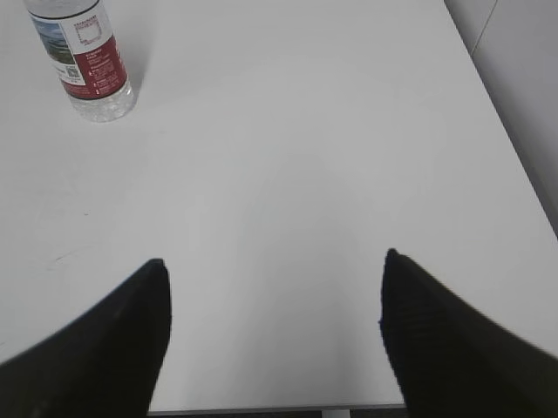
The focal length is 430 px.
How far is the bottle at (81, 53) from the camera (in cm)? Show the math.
Actual size ≈ 6.0 cm
Edges: (54, 66), (114, 39)
Apparent size = √((114 - 54)² + (66 - 39)²) = 66 px
Depth = focal length · actual size / apparent size = 430 · 6.0 / 66 = 39.1 cm
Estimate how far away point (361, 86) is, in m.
0.509
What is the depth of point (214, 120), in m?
0.467
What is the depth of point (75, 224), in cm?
38.3
